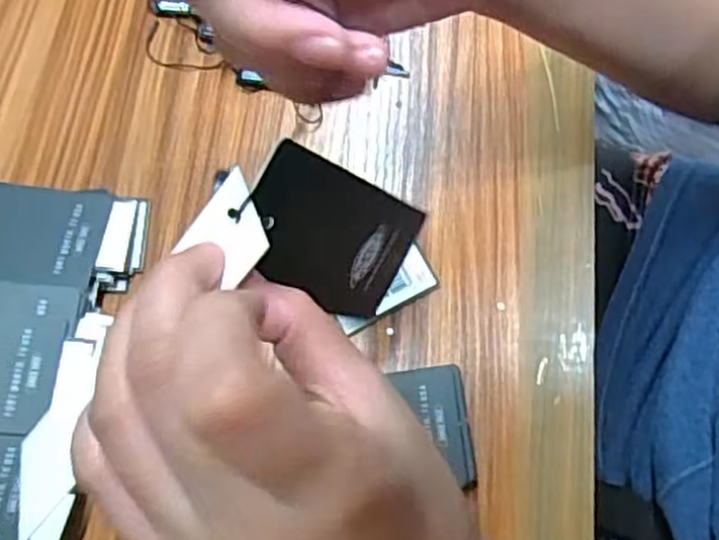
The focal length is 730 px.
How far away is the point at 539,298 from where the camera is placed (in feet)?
1.148

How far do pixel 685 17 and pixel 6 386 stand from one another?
0.317 m

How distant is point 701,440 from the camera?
343 millimetres

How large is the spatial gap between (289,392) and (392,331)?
0.676ft

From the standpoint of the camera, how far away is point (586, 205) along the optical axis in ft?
1.184

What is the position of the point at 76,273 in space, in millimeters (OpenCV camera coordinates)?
(-128, 0, 350)

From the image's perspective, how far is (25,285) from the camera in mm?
340

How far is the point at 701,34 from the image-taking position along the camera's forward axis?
28.3 cm

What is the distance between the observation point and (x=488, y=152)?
0.370 m

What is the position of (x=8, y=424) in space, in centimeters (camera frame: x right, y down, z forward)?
(-14.2, 6.1, 31.9)

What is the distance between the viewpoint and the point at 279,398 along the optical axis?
5.58 inches

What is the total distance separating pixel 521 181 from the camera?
1.199ft

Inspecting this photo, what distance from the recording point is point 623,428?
405 millimetres

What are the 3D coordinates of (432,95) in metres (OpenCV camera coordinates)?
(0.040, -0.094, 0.380)
